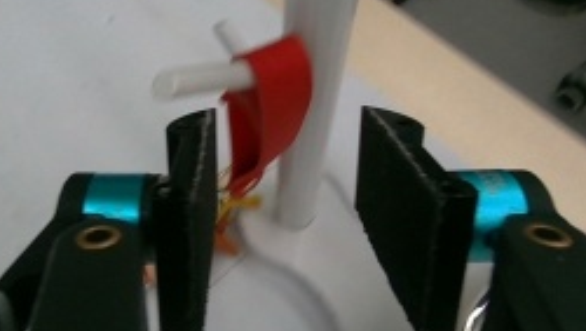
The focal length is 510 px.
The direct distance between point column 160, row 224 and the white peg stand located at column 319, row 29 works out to 7.8 cm.
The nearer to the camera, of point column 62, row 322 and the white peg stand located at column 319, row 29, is point column 62, row 322.
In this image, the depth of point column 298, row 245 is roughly 25.8 cm.
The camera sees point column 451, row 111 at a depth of 34.0 cm.
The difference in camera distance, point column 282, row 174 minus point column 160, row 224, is 14.9 cm.
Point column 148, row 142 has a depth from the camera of 29.0 cm.
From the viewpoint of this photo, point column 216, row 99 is 30.8 cm away.
